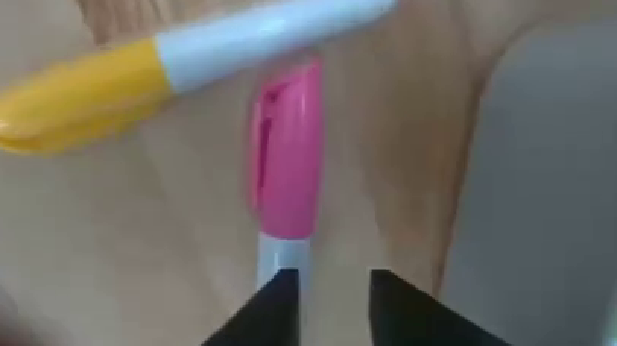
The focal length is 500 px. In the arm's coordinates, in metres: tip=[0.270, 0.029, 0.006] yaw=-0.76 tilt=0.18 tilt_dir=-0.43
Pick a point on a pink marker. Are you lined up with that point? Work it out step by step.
Pink marker: pixel (286, 154)
Where the gripper would land: (316, 254)
Error right in the picture ≈ -0.009 m
Error up in the picture ≈ 0.027 m
Picture right, in the arm's axes = (cos(yaw), sin(yaw)) = (cos(-0.76), sin(-0.76)) = (0.725, -0.689)
Picture up, in the arm's axes = (-sin(yaw), cos(yaw)) = (0.689, 0.725)
Move = error right · picture right + error up · picture up = -0.009 · (0.725, -0.689) + 0.027 · (0.689, 0.725) = (0.012, 0.026) m
Target = tip + move = (0.270, 0.029) + (0.012, 0.026) = (0.282, 0.055) m
Distance to move = √(0.012² + 0.026²) = 0.029 m
Lined up (within 0.02 m)? 0.029 ≥ 0.02, so no
